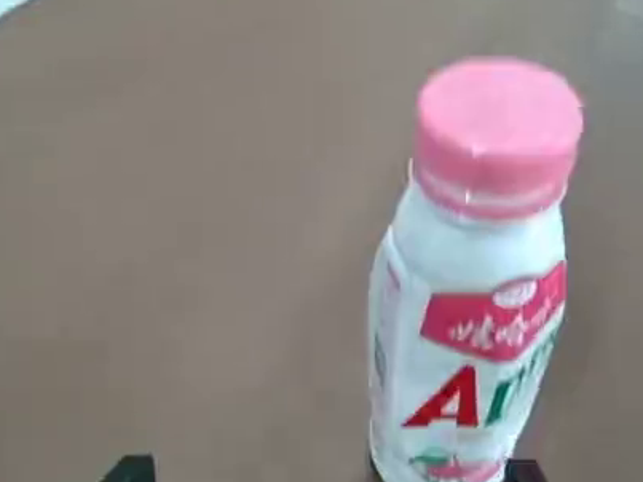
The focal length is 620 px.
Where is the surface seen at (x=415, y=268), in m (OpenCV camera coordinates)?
(0.026, 0.008, 0.170)

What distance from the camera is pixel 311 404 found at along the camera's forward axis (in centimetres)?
31.5

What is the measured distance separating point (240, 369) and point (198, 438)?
0.042 m

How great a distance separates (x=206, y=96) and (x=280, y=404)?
0.276 metres

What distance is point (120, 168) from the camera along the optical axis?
448 millimetres

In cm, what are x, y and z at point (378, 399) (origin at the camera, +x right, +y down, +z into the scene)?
(2.2, 6.1, 23.6)

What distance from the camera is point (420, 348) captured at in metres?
0.184

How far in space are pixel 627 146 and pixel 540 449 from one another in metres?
0.243

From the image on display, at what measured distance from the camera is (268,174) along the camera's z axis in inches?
17.01

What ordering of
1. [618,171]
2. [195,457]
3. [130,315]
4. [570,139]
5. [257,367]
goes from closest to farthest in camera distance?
[570,139] < [195,457] < [257,367] < [130,315] < [618,171]

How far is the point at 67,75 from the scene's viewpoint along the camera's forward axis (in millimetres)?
531

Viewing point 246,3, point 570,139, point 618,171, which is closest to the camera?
point 570,139

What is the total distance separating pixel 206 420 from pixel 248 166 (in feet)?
0.624

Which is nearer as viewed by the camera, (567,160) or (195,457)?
(567,160)

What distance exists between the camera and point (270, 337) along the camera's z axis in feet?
1.128

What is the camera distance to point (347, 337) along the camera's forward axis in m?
0.340

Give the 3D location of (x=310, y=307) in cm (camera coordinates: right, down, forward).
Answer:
(-0.6, 3.8, 35.6)

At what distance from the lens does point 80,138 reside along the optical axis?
474mm

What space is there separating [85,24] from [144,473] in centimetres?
54.0

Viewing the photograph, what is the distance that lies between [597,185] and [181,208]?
10.88 inches

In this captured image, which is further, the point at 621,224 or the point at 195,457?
the point at 621,224

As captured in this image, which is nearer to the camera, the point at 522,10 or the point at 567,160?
the point at 567,160

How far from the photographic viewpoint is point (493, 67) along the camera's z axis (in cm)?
15.4
